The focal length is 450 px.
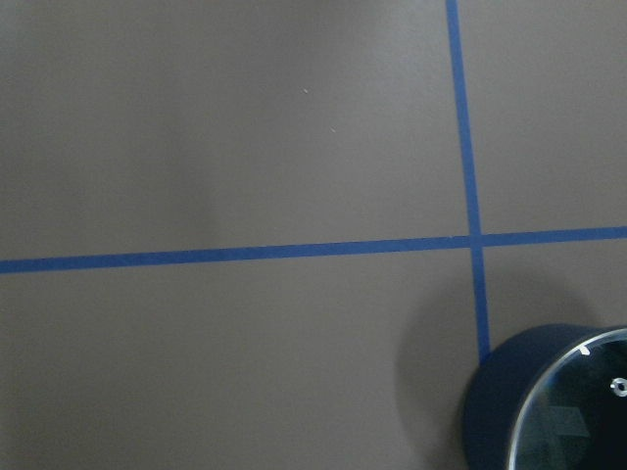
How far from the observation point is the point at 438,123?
36.7 centimetres

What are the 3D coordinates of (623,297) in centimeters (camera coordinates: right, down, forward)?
(25.1, 4.9, 36.6)

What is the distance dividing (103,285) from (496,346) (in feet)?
0.999

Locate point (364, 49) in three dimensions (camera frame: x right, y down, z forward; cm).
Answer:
(4.2, -15.2, 36.8)

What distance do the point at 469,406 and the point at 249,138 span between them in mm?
265

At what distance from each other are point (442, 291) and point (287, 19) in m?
0.250

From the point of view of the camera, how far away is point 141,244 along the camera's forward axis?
34.4 cm

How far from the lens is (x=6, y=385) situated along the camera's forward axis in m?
0.330

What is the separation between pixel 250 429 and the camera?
340 millimetres

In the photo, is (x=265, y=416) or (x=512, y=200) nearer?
(x=265, y=416)

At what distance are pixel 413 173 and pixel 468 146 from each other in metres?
0.051

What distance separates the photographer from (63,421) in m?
0.330

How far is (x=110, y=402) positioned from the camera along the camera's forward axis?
1.095 feet

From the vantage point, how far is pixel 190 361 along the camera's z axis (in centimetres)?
34.1

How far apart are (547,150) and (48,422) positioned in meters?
0.438

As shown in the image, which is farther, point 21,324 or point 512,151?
point 512,151

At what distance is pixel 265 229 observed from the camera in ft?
1.155

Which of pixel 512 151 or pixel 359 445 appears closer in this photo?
pixel 359 445

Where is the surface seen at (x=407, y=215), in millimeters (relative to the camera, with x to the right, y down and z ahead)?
(74, -17, 360)

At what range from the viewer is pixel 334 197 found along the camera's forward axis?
0.358 metres
